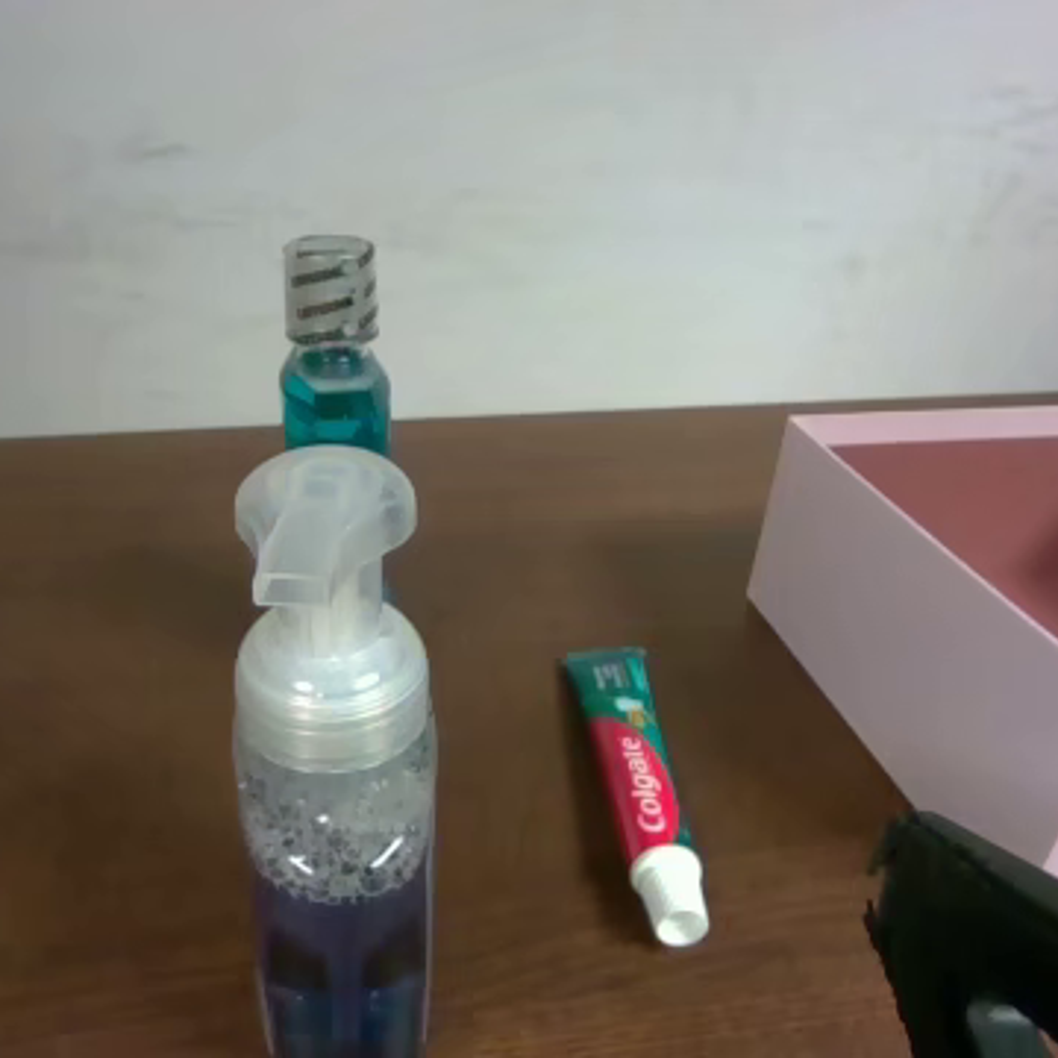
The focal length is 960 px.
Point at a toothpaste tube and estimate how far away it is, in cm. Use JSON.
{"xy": [606, 671], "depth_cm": 37.6}
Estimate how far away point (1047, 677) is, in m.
0.281
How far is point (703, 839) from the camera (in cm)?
32.2
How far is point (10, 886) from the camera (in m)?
0.300
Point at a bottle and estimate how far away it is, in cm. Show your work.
Pixel: (339, 753)
Opposite edges: (236, 752), (433, 752)
Apparent span = 433 − 236 = 197 px
True span ≈ 3.9 cm
Distance from the camera = focal length × true span ÷ apparent span = 960 × 3.9 ÷ 197 = 19.0 cm
